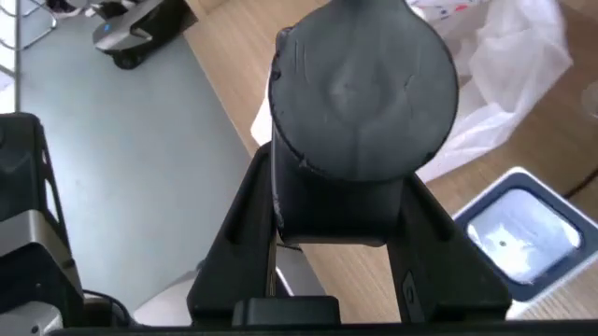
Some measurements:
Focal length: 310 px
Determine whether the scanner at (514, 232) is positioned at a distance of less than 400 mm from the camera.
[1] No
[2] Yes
2
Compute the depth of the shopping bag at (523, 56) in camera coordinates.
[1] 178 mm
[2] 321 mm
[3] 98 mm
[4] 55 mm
2
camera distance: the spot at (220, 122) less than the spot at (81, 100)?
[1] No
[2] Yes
2
